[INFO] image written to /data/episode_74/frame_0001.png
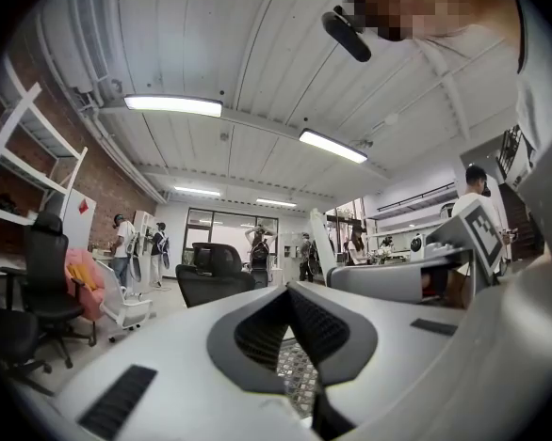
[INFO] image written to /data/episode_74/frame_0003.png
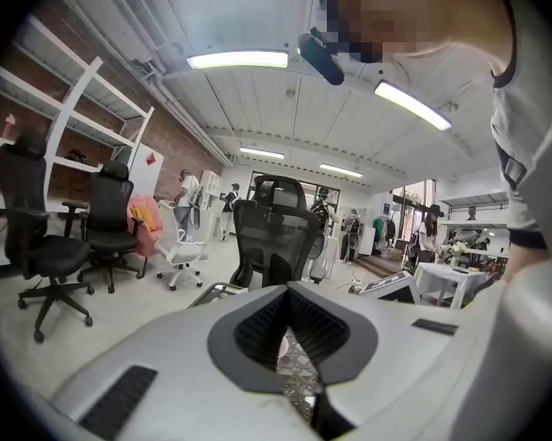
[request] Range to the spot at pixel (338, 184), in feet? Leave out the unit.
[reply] 13.4
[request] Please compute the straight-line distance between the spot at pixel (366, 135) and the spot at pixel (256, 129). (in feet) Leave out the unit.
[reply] 7.5
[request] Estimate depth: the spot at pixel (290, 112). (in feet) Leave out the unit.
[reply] 6.8
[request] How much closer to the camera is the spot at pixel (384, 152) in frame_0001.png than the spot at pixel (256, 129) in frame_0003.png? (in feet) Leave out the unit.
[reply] 2.8
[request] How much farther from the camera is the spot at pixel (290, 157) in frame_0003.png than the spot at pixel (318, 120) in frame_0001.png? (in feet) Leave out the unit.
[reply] 6.9
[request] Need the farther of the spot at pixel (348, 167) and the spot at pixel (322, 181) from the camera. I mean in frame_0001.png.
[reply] spot at pixel (322, 181)
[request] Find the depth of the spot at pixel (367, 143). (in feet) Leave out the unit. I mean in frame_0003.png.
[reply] 7.5
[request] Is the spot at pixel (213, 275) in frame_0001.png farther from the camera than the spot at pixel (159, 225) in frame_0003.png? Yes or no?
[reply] No.
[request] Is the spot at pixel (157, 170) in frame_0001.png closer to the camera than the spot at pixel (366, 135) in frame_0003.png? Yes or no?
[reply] No.
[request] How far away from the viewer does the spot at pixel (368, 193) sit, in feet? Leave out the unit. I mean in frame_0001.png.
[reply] 11.8
